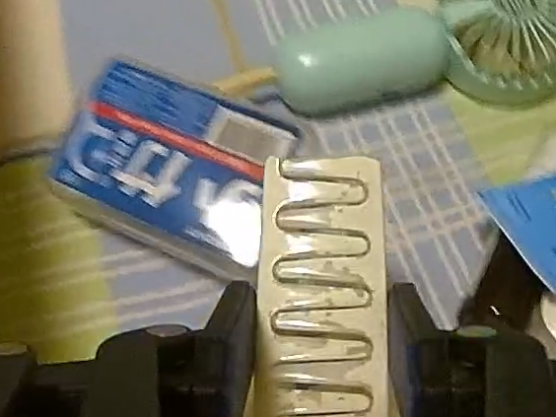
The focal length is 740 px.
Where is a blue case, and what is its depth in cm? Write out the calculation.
Pixel: (158, 158)
Endpoints: (142, 241), (205, 89)
Apparent span = sqrt((205 - 142)**2 + (241 - 89)**2) = 165 px
Actual span ~ 5.5 cm
Distance = focal length * actual span / apparent span = 740 * 5.5 / 165 = 24.7 cm
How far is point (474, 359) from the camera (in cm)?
10.3
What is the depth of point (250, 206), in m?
0.229
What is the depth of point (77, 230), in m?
0.257
